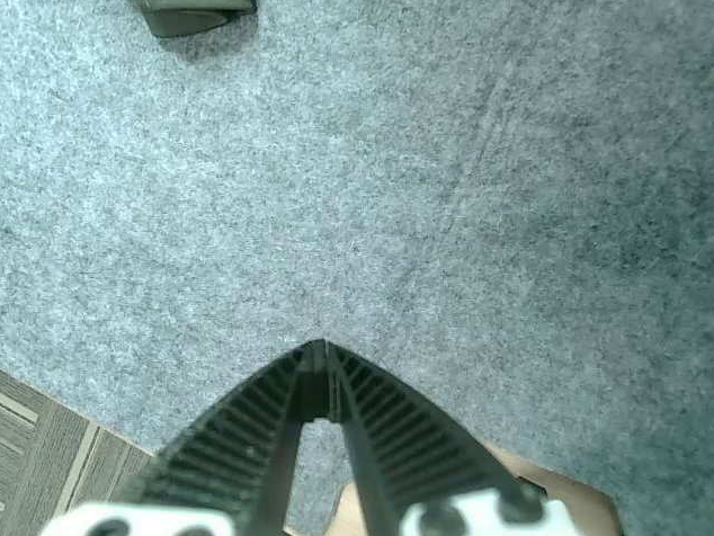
The estimated depth of the surface at (652,74) from the camera is 22 centimeters.
In this image, the depth of the surface at (581,231) is roughly 23 centimeters.
The camera is separated from the surface at (526,121) by 23 centimeters.
The nearer to the camera, of the surface at (122,327) and the surface at (617,197), is the surface at (617,197).
The straight-line distance between the surface at (18,131) and the surface at (617,197) is 31 centimeters.
The z-distance from the camera to the surface at (18,131) is 28 centimeters.
